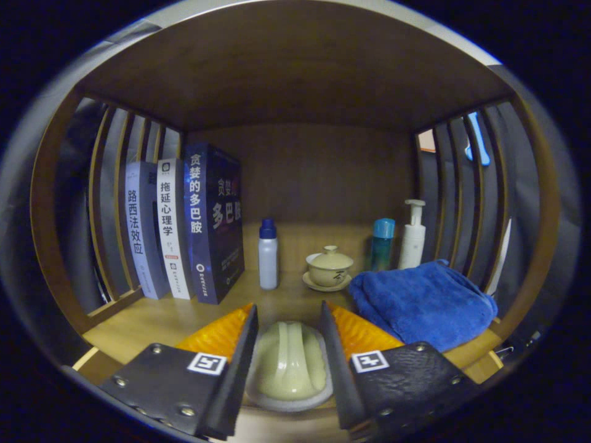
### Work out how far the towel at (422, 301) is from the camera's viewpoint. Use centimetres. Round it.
Approx. 19 centimetres.

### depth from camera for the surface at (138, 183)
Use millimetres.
Approx. 231 millimetres.

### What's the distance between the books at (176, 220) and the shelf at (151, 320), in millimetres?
Approx. 179 millimetres.

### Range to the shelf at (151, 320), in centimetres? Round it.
Approx. 20 centimetres.

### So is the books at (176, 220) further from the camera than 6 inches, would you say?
Yes.

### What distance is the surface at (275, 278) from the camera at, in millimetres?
Approx. 344 millimetres.

